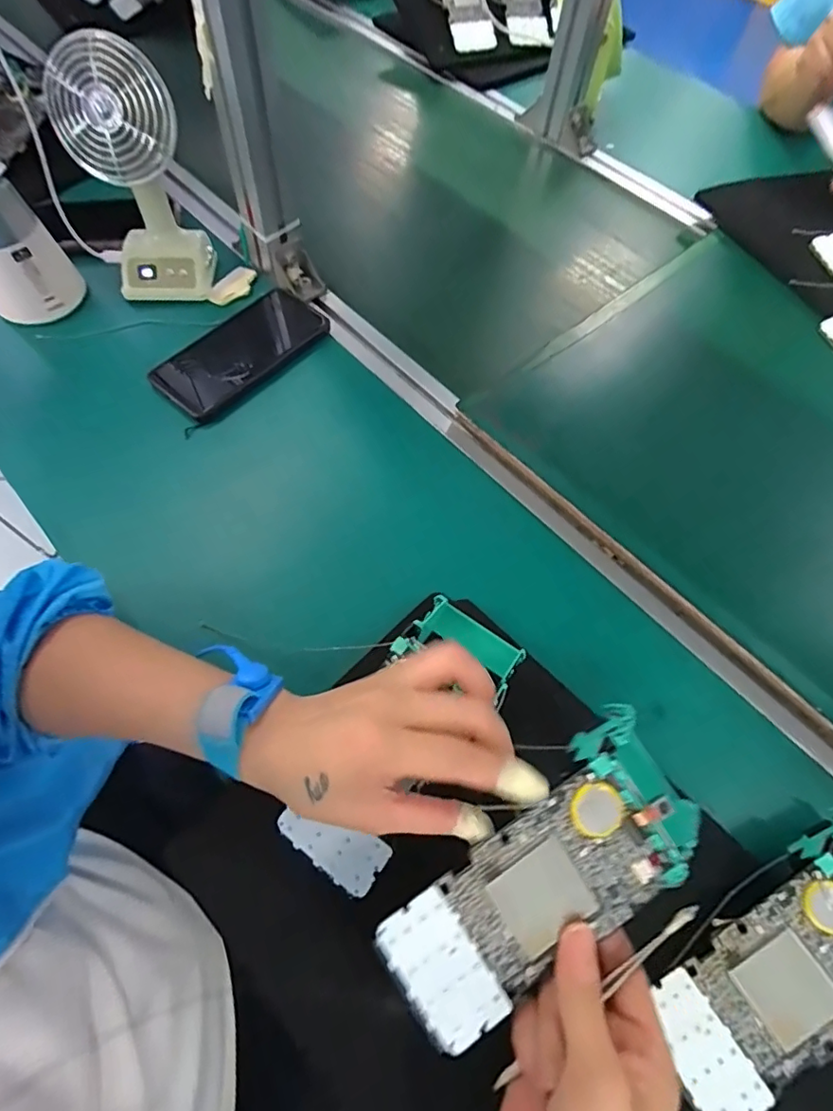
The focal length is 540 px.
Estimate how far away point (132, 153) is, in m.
0.436
